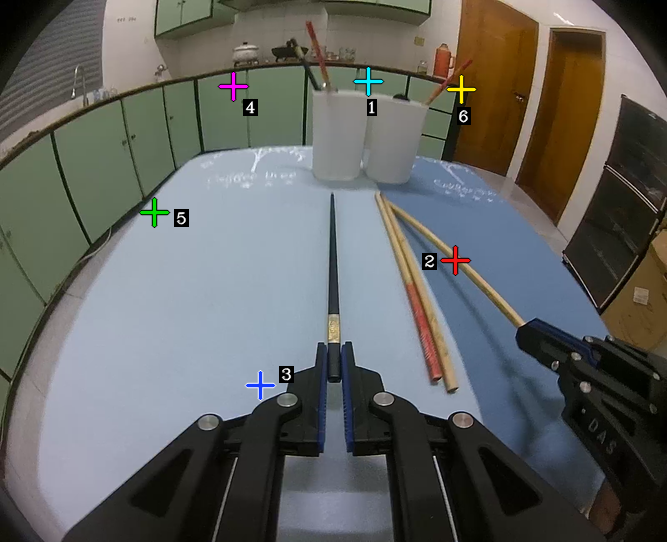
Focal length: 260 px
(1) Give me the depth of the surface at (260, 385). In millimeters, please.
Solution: around 135 millimeters
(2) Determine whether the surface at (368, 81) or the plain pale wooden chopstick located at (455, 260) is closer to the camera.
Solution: the plain pale wooden chopstick located at (455, 260)
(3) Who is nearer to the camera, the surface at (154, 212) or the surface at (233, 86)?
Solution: the surface at (154, 212)
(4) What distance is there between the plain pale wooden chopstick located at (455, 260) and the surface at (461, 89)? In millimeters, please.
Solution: around 1962 millimeters
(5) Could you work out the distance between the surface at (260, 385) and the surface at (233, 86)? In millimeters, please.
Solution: around 2167 millimeters
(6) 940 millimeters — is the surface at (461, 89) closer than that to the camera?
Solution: no
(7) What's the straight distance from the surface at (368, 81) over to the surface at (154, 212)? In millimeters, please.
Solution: around 1807 millimeters
